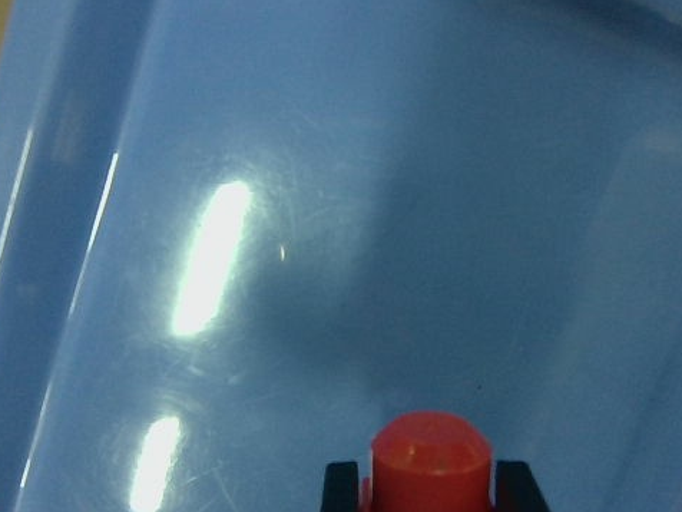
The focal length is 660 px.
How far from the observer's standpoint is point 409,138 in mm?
204

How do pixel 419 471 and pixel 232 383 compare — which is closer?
pixel 419 471

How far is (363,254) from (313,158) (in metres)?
0.034

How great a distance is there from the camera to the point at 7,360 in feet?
0.639

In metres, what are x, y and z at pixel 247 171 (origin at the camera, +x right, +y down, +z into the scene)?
(-0.028, -0.026, 0.204)

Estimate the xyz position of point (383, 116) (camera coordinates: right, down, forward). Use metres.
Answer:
(0.013, -0.042, 0.203)

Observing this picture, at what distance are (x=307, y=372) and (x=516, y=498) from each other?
0.094 m

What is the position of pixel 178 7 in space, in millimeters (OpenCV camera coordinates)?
(-47, -72, 195)

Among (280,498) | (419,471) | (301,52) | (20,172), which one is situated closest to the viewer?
(419,471)

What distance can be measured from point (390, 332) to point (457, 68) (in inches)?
3.34

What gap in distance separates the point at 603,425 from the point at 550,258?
6.2 centimetres

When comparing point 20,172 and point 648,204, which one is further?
point 648,204

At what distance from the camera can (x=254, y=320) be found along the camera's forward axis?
0.212 metres

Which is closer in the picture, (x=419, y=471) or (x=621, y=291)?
(x=419, y=471)

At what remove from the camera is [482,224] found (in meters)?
0.209

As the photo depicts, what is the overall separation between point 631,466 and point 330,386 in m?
0.109

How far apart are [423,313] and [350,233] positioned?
35 mm

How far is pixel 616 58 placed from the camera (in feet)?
0.662

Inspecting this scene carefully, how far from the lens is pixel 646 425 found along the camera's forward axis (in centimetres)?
22.3

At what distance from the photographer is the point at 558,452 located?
0.732ft

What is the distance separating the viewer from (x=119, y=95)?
196 mm

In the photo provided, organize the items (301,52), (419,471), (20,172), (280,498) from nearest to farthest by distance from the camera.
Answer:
1. (419,471)
2. (20,172)
3. (301,52)
4. (280,498)

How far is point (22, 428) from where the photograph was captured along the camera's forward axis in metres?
0.210
